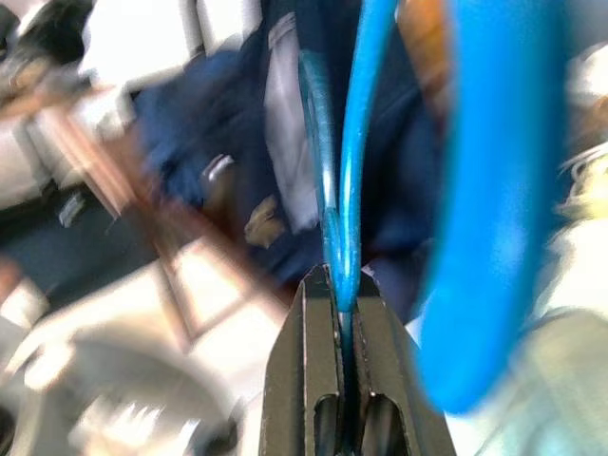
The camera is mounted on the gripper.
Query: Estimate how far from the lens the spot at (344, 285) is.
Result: Around 8.2 cm
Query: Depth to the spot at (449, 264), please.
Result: Around 6.4 cm
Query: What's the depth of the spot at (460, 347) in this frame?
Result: Around 6.4 cm
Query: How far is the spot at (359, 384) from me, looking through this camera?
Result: Around 6.7 cm
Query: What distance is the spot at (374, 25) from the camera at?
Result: Around 7.5 cm
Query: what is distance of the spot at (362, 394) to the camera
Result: Around 6.6 cm
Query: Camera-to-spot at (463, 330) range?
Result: Around 6.3 cm
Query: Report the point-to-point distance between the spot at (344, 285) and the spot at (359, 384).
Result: Around 2.1 cm
